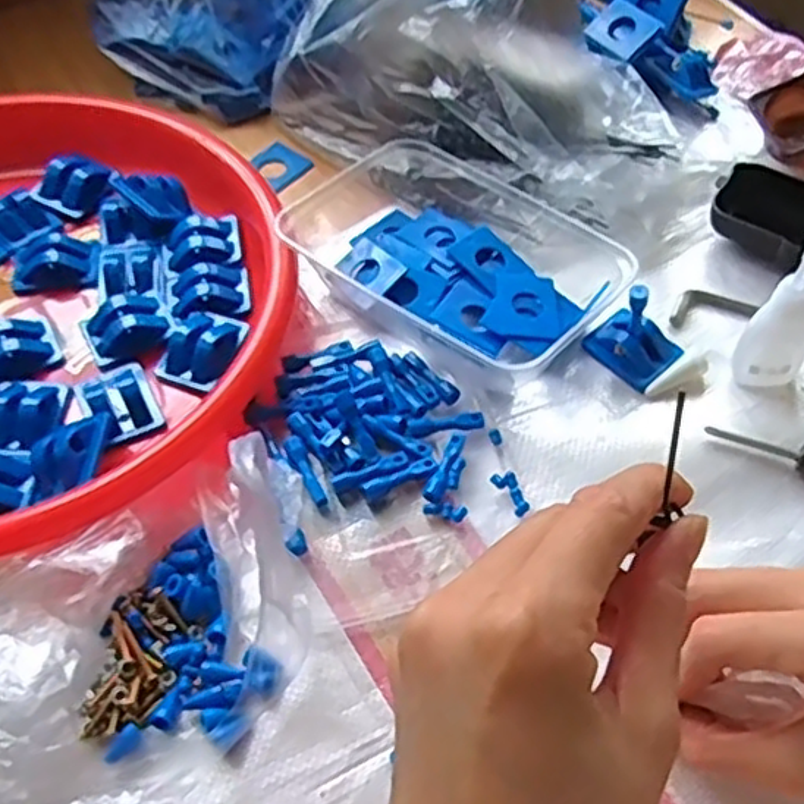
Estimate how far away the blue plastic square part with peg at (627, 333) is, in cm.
42.9
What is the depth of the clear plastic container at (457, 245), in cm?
46.6
